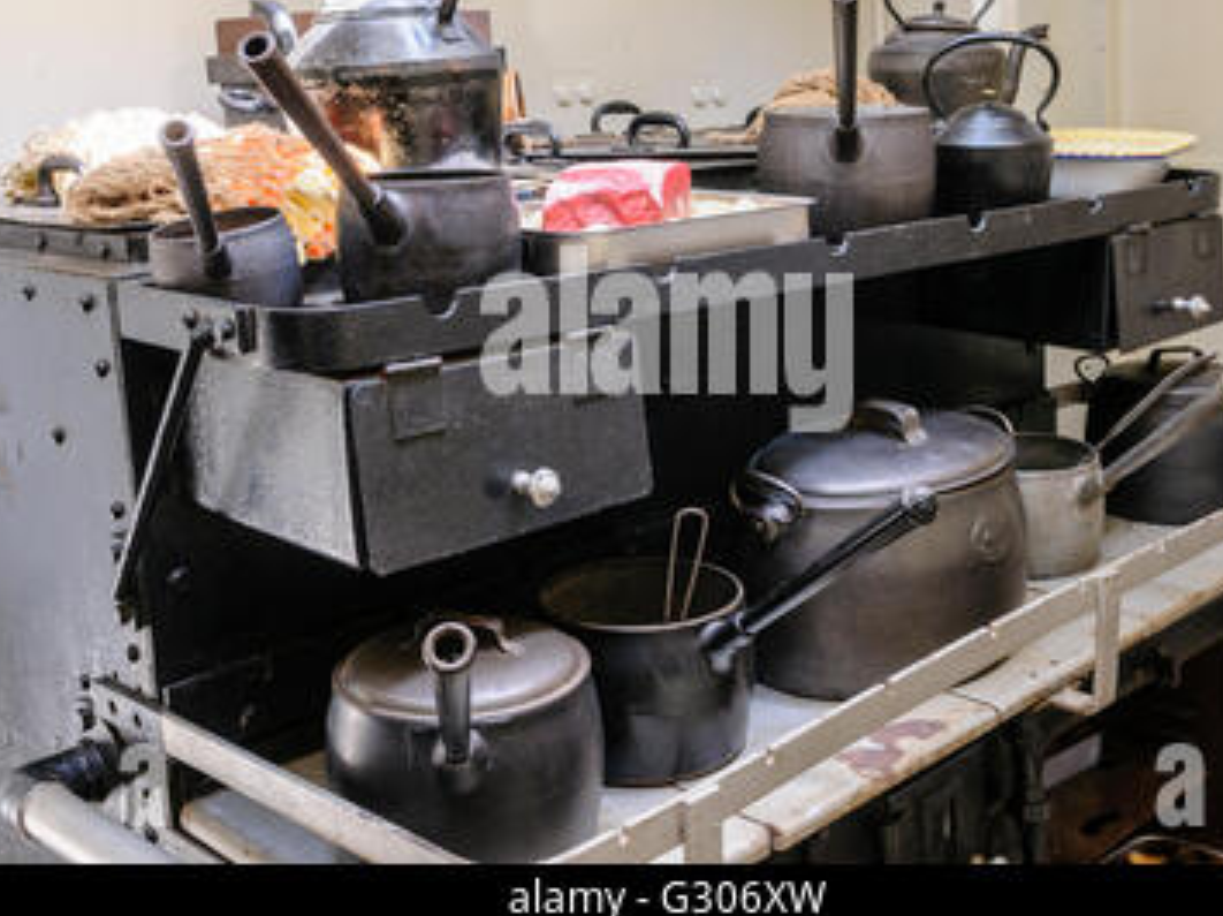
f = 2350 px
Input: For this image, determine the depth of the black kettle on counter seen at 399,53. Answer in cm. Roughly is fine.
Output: The estimated depth of the black kettle on counter seen at 399,53 from the camera is 264cm.
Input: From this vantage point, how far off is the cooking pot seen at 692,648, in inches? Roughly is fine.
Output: The camera is separated from the cooking pot seen at 692,648 by 105in.
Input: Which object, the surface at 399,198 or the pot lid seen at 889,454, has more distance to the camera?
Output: Between the surface at 399,198 and the pot lid seen at 889,454, the one lying at greater depth is the pot lid seen at 889,454.
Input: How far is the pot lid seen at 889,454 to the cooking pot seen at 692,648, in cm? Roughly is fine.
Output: Between the pot lid seen at 889,454 and the cooking pot seen at 692,648, the distance is 41cm.
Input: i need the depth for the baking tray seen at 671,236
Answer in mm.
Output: From where the picture was taken, the baking tray seen at 671,236 is about 2655mm away.
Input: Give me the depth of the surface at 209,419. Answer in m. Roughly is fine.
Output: The surface at 209,419 lies at roughly 2.50m from the camera.
